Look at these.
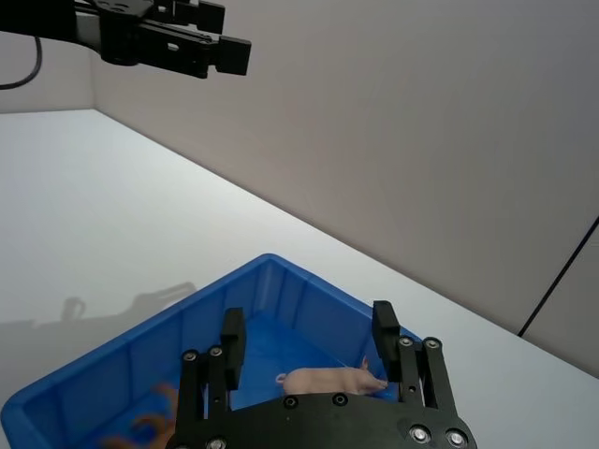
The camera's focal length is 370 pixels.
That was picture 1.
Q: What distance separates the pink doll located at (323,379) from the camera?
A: 29.8 cm
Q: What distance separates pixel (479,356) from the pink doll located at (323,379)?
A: 21.3 cm
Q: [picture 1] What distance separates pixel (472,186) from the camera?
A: 43.8 cm
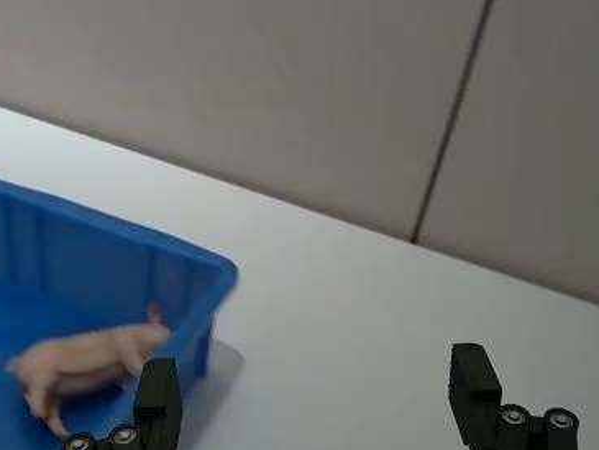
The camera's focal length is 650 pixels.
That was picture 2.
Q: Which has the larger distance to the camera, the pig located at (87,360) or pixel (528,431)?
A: the pig located at (87,360)
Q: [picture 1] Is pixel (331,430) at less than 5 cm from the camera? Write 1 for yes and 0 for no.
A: 0
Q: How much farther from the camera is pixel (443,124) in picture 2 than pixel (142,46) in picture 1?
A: 30.5 cm
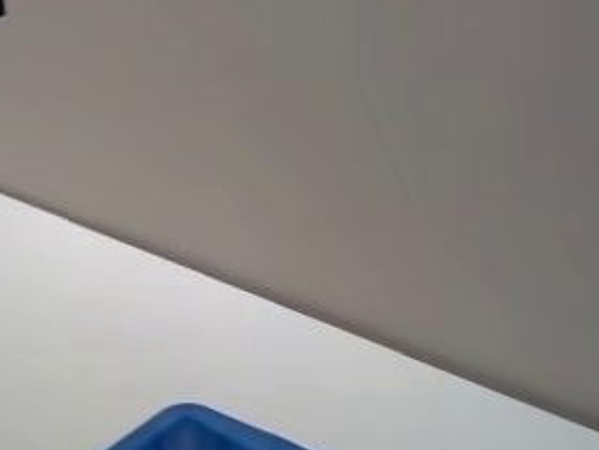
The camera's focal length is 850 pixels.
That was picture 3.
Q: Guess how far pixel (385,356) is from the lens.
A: 52.6 cm
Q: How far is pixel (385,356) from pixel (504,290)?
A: 8.4 cm
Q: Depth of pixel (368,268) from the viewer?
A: 53.5 cm
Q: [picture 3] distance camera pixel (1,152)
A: 70.4 cm
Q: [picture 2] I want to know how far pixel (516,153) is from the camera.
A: 48.6 cm
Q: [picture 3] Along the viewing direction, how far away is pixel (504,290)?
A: 48.9 cm
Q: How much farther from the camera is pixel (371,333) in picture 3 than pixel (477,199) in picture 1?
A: 11.0 cm
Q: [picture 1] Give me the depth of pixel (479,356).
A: 40.8 cm
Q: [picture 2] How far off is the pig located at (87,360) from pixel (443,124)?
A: 30.8 cm
